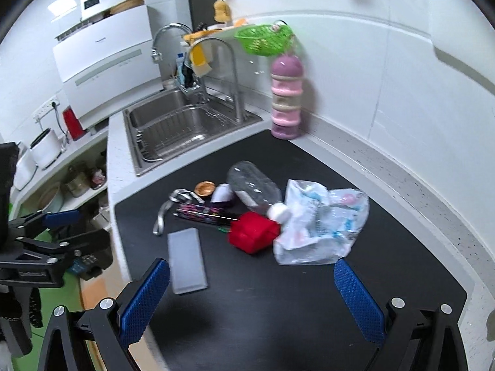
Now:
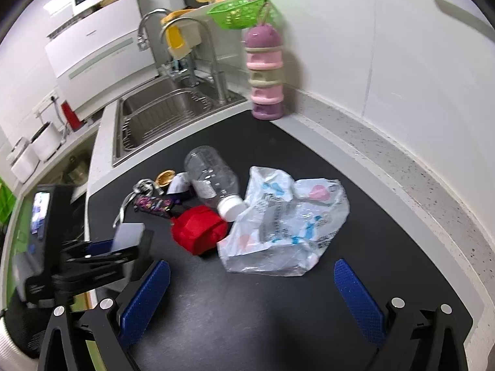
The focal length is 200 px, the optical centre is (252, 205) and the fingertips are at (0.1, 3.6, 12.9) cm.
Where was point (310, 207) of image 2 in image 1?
[341, 210]
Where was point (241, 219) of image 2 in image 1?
[295, 220]
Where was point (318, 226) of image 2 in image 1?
[355, 221]
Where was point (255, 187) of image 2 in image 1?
[294, 197]
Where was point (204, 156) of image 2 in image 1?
[246, 169]
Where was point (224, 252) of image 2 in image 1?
[281, 247]
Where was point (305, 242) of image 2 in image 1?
[343, 235]
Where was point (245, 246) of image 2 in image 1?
[299, 241]
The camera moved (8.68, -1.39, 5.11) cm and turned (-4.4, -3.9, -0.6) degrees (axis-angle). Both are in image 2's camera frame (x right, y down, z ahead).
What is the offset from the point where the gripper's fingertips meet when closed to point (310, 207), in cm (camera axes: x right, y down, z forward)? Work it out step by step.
In image 1: (341, 210)
Lens distortion: too large to triangulate
Depth ≈ 21.8 cm
Right of the camera ≈ 6.5 cm
Down from the camera ≈ 0.2 cm
Offset = (right, down, depth) - fingertips = (6.5, 0.2, 21.8) - (0.1, 3.6, 12.9) = (6.4, -3.4, 8.9) cm
Would closing now pinch that exact spot? no
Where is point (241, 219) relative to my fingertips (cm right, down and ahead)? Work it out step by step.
In image 1: (295, 220)
Lens distortion: small
Corrected for the turn = (295, 220) rotated by (4.4, 3.9, 0.6) degrees = (309, 205)
Parallax in x = 309 - 241 = 68 px
Pixels from centre = 309 - 252 = 57 px
Depth = (focal length × move right - pixels from centre × move ahead) / parallax = (200 × 8.68 - 57 × 5.11) / 68 = (1736 - 291.27) / 68 = 1444.73 / 68 = 21.2 cm
Right of the camera = (x - centre x) × depth / focal length = (241 - 252) × 21.2 / 200 = -1.2 cm
Down from the camera = (y - centre y) × depth / focal length = (219 - 205) × 21.2 / 200 = 1.5 cm
Offset = (right, down, depth) - fingertips = (-1.2, 1.5, 21.2) - (0.1, 3.6, 12.9) = (-1.3, -2.1, 8.3) cm
Would closing now pinch that exact spot? no
